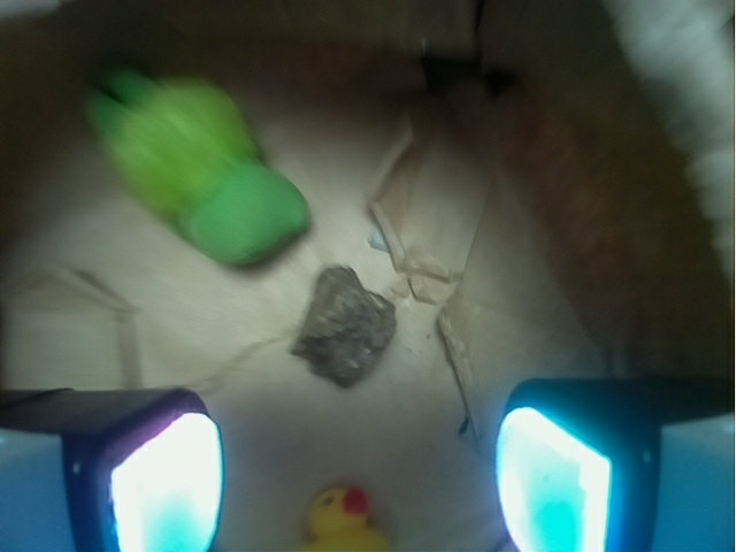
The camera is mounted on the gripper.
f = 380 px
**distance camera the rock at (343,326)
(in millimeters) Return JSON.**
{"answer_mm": 129}

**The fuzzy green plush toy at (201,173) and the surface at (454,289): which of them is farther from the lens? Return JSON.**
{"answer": "surface at (454,289)"}

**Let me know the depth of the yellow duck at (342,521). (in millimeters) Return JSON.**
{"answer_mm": 120}

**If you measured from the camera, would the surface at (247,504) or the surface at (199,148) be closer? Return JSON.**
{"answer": "surface at (199,148)"}

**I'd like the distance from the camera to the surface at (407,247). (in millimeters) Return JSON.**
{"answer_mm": 143}

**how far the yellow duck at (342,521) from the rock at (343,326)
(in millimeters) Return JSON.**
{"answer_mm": 64}

